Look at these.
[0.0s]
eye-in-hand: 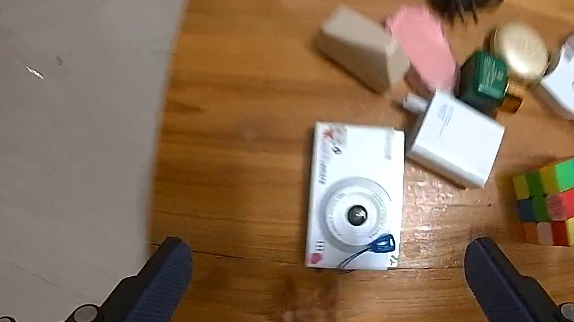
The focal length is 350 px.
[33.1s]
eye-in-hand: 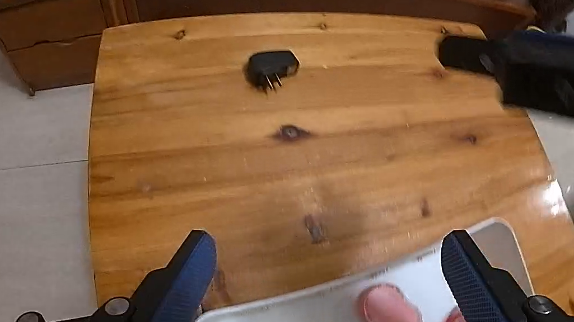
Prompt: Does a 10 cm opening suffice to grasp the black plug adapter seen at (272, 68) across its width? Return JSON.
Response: {"answer": true}

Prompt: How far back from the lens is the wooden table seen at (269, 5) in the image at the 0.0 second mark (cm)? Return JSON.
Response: {"answer_cm": 25.1}

